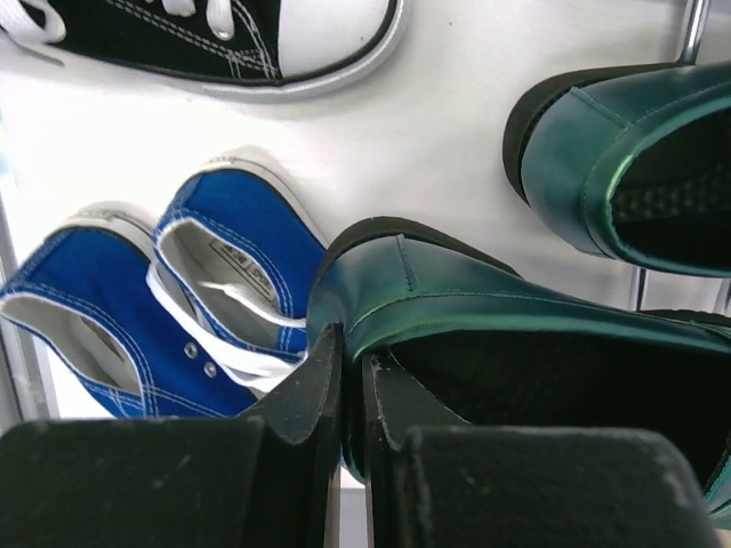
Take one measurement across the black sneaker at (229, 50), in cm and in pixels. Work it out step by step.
Actual size ≈ 16.7 cm
Edge pixels: (32, 50), (392, 50)
Size in the image = 392 − 32 = 360 px
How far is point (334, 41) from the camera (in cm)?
18.9
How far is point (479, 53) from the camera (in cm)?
22.7
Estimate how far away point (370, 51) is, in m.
0.194
